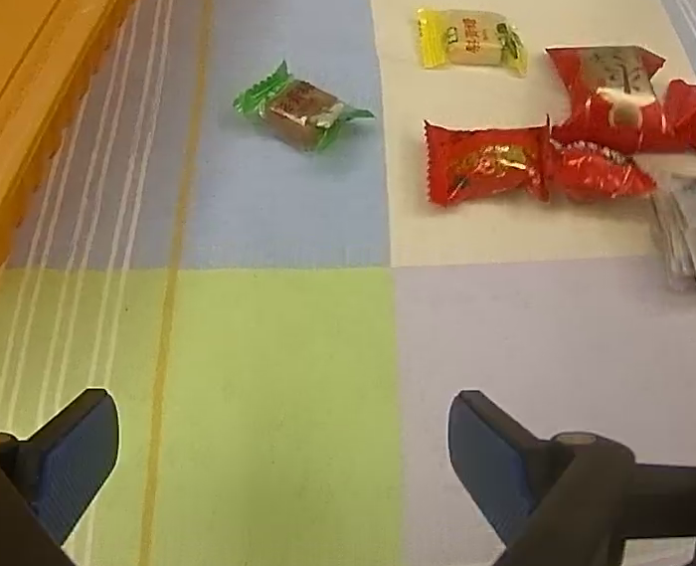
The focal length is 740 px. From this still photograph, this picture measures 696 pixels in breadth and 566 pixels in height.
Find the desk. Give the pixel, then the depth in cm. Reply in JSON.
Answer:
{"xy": [205, 350], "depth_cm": 22.5}

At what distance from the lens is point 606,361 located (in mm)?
232

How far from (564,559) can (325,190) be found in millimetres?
198

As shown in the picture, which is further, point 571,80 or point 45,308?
point 571,80

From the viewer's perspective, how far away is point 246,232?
0.247 meters

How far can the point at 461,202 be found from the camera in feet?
0.847

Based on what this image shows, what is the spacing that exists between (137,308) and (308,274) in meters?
0.056

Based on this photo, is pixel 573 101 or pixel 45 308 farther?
pixel 573 101

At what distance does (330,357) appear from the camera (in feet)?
0.746

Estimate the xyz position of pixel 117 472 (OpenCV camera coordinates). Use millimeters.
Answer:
(-66, 56, 204)

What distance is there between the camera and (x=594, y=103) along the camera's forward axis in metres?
0.252

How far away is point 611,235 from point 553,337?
49 millimetres

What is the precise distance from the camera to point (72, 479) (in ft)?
0.353

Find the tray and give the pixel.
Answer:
(106, 31)

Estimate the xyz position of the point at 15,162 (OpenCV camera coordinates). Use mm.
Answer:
(-86, -31, 178)

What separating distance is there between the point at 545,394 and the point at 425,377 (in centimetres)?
3.9

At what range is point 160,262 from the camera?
23.9cm

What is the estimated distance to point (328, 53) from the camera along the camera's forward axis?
290 millimetres
